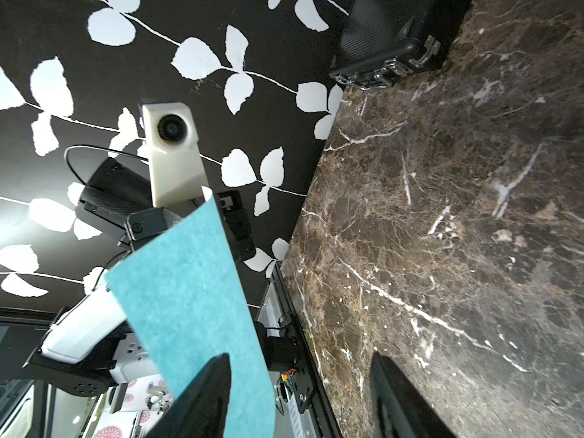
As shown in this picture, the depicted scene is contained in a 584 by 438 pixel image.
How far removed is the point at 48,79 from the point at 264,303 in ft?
2.385

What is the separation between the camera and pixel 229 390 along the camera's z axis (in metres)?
0.094

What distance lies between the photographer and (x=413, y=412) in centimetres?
6.3

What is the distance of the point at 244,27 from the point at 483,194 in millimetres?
592

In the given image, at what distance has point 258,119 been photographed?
25.57 inches

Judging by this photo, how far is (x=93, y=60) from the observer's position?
1.751ft

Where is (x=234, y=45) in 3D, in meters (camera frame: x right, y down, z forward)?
(-0.133, -0.377, 0.585)

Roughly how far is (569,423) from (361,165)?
390mm

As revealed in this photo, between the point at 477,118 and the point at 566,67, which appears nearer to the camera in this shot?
the point at 566,67

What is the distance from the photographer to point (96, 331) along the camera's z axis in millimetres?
335

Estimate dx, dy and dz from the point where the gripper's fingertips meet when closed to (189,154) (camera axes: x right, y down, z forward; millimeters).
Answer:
(-87, -103, 112)

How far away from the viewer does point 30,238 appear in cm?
61.0

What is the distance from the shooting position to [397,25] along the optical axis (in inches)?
14.22

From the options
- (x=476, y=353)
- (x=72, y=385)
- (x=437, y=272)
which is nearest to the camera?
(x=476, y=353)

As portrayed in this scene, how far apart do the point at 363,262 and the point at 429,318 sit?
138mm

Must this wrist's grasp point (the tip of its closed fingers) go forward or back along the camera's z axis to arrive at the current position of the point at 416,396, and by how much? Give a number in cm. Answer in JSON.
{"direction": "back", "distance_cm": 2.5}

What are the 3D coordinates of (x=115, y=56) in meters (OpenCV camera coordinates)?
(-0.377, -0.323, 0.540)

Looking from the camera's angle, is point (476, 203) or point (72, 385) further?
point (72, 385)

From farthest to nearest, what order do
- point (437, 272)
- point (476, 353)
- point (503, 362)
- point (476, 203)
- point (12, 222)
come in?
point (12, 222) → point (437, 272) → point (476, 203) → point (476, 353) → point (503, 362)

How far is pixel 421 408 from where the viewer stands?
0.065 meters

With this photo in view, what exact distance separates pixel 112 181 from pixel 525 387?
15.91 inches

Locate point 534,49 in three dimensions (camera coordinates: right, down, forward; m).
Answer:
(0.241, -0.156, 0.242)

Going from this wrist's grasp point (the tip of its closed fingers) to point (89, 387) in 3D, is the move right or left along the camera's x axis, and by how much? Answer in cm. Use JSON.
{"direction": "left", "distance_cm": 30.8}

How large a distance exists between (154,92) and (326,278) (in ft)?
1.806

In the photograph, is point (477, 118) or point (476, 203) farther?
point (477, 118)

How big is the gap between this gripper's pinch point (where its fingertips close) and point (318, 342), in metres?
0.409

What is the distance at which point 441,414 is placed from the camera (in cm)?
23.8
